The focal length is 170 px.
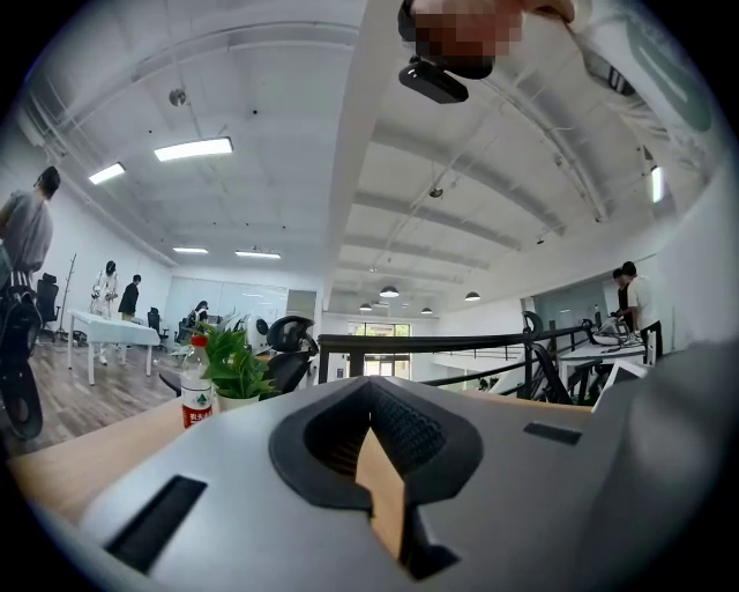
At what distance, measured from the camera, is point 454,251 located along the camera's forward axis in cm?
526.7

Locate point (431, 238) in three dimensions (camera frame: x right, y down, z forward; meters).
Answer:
(1.777, -1.581, 4.671)

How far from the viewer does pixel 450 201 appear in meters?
3.299

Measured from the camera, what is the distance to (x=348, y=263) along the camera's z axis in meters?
5.996

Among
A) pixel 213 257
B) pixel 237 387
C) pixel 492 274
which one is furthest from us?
pixel 492 274

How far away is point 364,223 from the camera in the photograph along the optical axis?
419.7 cm

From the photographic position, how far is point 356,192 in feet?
10.647

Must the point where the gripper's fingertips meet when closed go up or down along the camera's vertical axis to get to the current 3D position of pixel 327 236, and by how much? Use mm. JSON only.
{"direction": "up", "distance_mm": 752}

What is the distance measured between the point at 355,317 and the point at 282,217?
468.3cm

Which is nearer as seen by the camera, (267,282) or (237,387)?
(237,387)

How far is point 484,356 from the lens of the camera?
6014mm

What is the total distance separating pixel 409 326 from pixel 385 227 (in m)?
4.568

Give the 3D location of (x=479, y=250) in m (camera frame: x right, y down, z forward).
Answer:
(3.601, -1.433, 5.024)

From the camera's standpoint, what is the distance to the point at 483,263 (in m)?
5.833

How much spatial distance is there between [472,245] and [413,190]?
2930mm

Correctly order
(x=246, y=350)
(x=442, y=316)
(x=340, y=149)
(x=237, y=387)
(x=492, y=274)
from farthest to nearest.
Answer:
(x=442, y=316) → (x=492, y=274) → (x=340, y=149) → (x=246, y=350) → (x=237, y=387)

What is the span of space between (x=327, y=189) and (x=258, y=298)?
3923 millimetres

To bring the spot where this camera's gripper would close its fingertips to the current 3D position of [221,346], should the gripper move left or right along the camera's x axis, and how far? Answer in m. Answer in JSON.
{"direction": "left", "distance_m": 0.336}

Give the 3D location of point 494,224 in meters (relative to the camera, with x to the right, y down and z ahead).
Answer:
(3.287, -1.816, 3.804)

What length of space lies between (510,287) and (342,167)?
21.738 feet

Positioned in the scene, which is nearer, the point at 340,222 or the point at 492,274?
the point at 340,222

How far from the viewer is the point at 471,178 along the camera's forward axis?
7.868 ft

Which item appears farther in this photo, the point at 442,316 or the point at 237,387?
the point at 442,316

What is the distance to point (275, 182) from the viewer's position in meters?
2.807

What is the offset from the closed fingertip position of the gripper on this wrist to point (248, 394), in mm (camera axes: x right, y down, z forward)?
(-287, 181, 219)

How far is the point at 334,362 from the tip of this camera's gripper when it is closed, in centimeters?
852.2

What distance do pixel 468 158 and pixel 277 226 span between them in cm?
448.8
